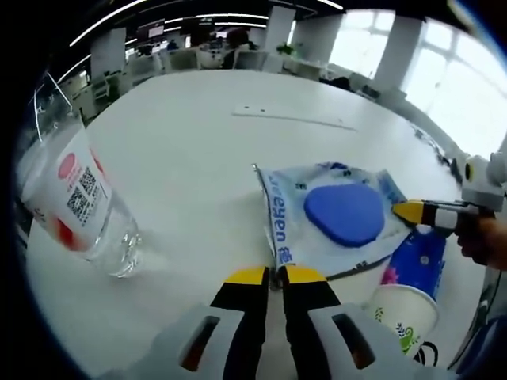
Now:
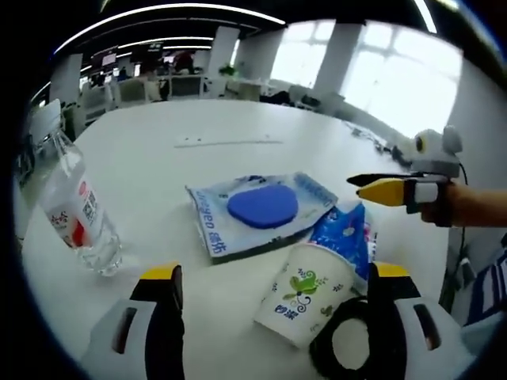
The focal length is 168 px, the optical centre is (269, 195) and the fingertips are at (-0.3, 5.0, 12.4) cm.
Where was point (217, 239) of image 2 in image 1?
[287, 258]
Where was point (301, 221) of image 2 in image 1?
[384, 242]
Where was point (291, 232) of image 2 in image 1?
[378, 257]
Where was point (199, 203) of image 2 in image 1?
[270, 196]
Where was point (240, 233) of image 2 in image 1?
[318, 249]
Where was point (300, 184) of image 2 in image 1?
[384, 191]
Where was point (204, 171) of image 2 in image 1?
[271, 148]
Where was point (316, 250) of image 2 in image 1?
[419, 300]
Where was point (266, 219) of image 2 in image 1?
[350, 233]
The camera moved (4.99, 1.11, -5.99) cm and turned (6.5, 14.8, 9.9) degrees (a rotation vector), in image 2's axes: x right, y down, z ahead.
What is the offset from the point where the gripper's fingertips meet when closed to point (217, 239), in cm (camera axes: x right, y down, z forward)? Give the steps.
Match in image 1: (287, 258)
Lens distortion: small
Corrected for the turn = (287, 258) rotated by (-6.5, -14.8, -9.9) degrees = (256, 280)
Parallax in y = 280 - 239 = 41 px
Pixels from centre = 280 - 195 = 85 px
Depth = (focal length · move down - pixels from centre · move ahead) / parallax = (168 · 1.11 - 85 · (-5.99)) / 41 = (186.48 - (-509.15)) / 41 = 695.63 / 41 = 17.0 cm
Right of the camera ≈ -5.6 cm
Down from the camera ≈ 4.7 cm
From the fingertips = (right, down, depth) - fingertips = (-5.6, 4.7, 17.0) - (-0.3, 5.0, 12.4) = (-5.3, -0.3, 4.6) cm
Between the fingers? no
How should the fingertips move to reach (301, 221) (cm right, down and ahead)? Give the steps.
Match in image 1: (384, 242)
Lens distortion: too large to triangulate
Depth ≈ 22.9 cm
Right of the camera = (x - centre x) · depth / focal length = (301 - 269) · 22.9 / 168 = 4.4 cm
Down from the camera = (y - centre y) · depth / focal length = (221 - 195) · 22.9 / 168 = 3.5 cm
From the fingertips = (right, down, depth) - fingertips = (4.4, 3.5, 22.9) - (-0.3, 5.0, 12.4) = (4.7, -1.5, 10.5) cm
Between the fingers? no
